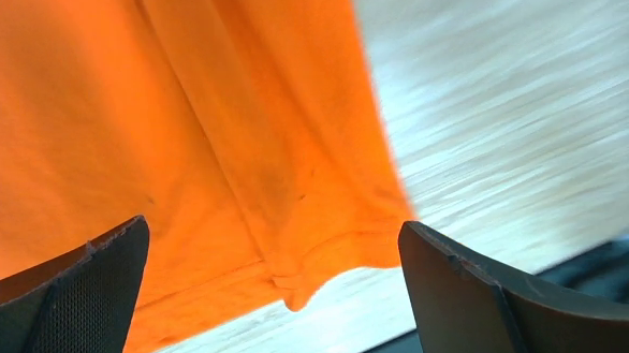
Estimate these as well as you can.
**Question:** The orange fabric near (158,67) right of the gripper? True or false?
**Answer:** False

**Question:** I need the approach-axis distance from the fingertips to the orange fabric near (158,67). No need to be exact.
**Answer:** Around 3 inches

